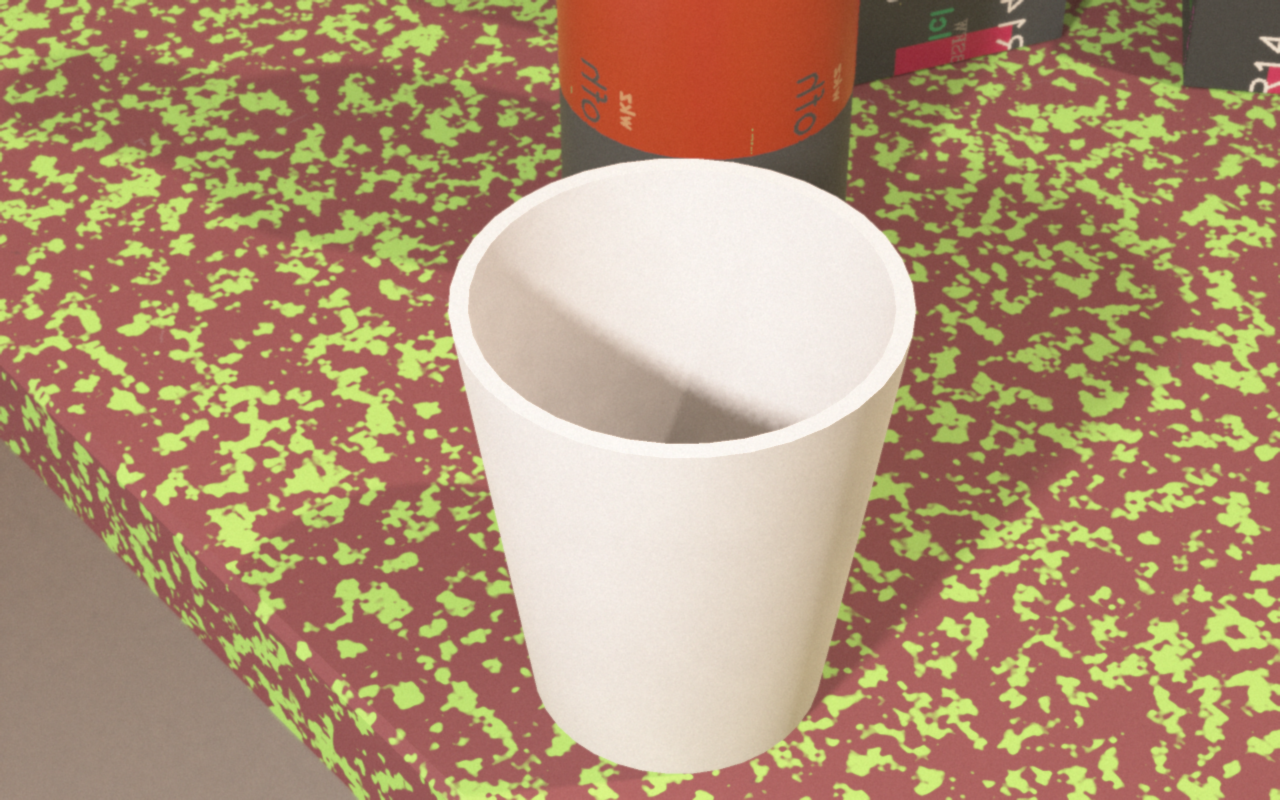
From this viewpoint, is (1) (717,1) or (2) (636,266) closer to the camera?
(2) (636,266)

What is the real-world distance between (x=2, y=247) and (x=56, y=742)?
3.267 feet

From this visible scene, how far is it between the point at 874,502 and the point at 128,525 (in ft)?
0.48

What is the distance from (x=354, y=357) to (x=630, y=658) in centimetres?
12.9

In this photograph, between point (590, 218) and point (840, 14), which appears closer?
point (590, 218)

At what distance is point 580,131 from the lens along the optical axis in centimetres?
52.1

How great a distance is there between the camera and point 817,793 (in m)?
0.44

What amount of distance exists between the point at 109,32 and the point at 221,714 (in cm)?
95.1

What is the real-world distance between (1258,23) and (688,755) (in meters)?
0.24

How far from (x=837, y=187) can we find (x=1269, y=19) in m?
0.12

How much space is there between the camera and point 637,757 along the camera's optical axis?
443 mm

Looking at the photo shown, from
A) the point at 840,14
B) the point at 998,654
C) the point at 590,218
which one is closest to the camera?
the point at 590,218

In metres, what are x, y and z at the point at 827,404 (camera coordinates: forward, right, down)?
(0.441, 0.032, 0.001)

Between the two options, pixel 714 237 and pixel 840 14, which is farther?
pixel 840 14

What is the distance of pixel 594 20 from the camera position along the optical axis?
1.634 ft

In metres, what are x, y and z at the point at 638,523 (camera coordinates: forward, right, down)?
(0.393, 0.000, 0.019)

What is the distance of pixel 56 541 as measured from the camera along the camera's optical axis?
1.62 meters

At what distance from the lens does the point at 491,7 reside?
0.62 meters

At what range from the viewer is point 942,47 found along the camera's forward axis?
0.60 m

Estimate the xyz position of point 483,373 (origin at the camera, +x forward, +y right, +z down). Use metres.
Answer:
(0.394, -0.024, -0.004)

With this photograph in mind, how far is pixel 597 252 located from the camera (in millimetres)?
438

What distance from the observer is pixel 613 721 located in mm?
437

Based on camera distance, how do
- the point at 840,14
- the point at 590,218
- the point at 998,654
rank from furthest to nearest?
the point at 840,14 → the point at 998,654 → the point at 590,218
